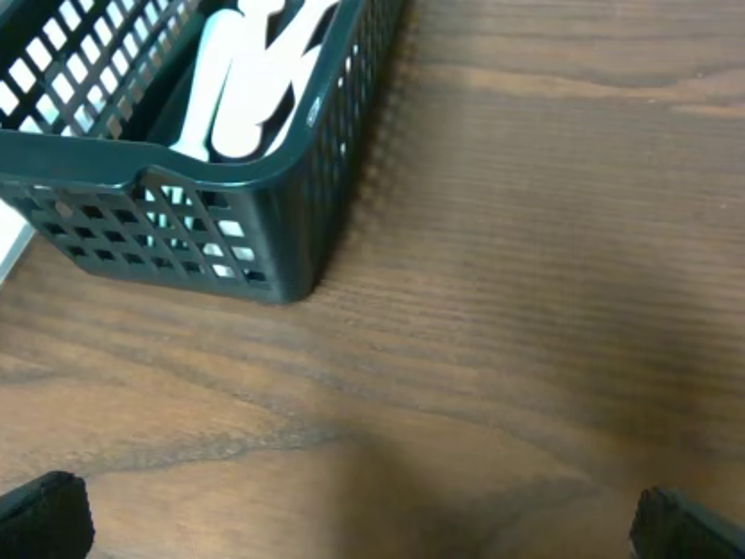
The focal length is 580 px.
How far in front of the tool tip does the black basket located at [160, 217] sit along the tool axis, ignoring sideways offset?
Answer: About 0.10 m along the axis.
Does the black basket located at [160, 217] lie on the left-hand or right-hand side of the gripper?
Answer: I'm going with left.
